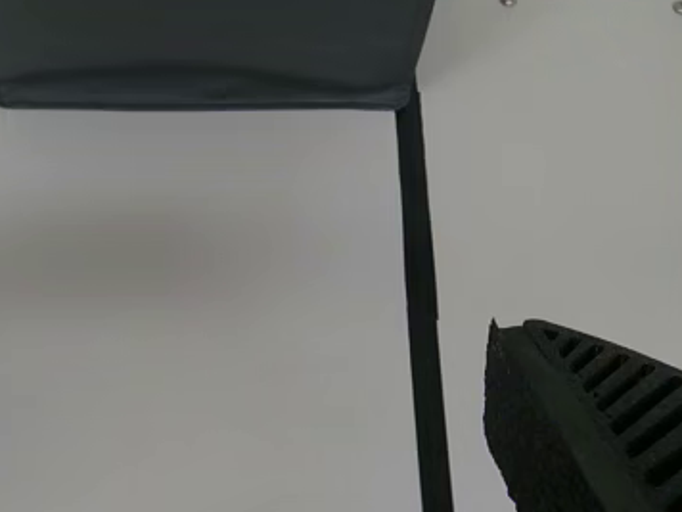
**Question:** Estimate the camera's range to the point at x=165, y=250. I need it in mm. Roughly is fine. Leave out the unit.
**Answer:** 476

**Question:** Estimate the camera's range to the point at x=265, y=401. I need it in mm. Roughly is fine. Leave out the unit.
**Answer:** 437

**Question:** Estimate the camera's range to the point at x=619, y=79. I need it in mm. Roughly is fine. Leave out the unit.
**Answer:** 584

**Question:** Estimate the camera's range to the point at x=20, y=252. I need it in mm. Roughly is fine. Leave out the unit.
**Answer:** 464

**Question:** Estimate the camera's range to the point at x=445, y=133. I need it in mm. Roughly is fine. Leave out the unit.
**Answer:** 543

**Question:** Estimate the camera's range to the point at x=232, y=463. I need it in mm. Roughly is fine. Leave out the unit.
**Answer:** 419

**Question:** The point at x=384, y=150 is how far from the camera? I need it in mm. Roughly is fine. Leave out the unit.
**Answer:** 530

